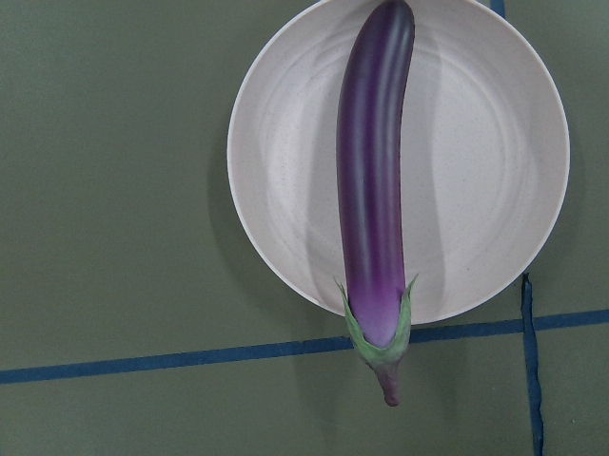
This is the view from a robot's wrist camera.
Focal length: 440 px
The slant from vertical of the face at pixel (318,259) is 64°.
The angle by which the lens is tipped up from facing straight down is 1°.
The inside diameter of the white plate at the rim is 22 centimeters.
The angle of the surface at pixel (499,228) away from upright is 64°.
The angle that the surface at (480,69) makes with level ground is 24°.
